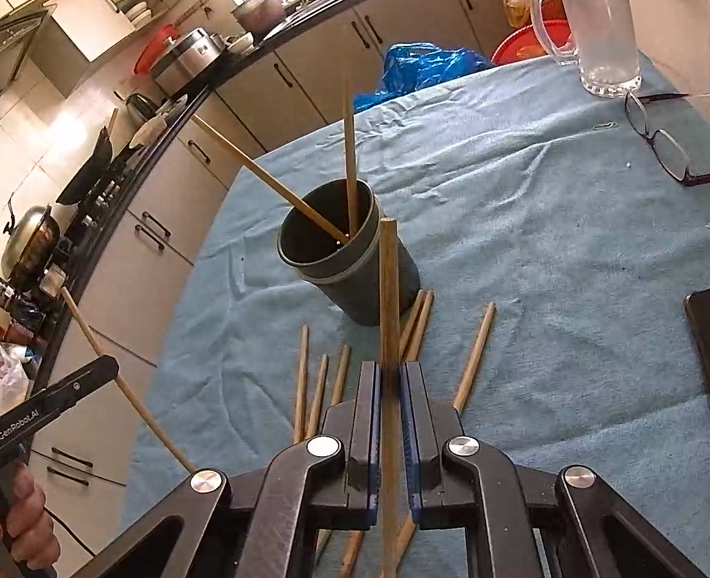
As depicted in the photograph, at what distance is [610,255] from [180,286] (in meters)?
1.224

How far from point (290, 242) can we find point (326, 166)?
0.262 metres

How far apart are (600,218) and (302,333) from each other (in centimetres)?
28.7

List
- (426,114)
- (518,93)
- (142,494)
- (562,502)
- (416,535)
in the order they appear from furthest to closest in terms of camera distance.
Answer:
(426,114) > (518,93) > (142,494) > (416,535) > (562,502)

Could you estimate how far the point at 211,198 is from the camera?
1367 mm

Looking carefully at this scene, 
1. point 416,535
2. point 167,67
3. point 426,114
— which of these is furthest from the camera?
point 167,67

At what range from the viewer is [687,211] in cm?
21.0

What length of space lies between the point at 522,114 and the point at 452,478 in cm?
41.5

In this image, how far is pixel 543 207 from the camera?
0.290 meters

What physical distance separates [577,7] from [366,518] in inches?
17.63

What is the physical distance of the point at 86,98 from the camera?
1307mm

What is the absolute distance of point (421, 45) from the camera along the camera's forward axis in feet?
2.519

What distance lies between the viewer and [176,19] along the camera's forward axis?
1.513 meters

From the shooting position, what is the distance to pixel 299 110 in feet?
4.900

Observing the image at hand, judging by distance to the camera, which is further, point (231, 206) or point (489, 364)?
point (231, 206)

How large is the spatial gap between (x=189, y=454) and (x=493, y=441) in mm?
304

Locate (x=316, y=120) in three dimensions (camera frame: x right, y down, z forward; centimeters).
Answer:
(-17.9, -73.2, 153.0)

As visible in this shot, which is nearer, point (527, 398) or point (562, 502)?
point (562, 502)

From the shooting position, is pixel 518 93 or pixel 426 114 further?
pixel 426 114

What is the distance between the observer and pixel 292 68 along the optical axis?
131.8cm

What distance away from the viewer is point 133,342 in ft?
3.192

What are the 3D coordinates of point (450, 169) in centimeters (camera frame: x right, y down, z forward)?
(10.0, -12.6, 37.5)

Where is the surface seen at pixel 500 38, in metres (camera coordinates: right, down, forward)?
(0.521, -0.923, 1.083)
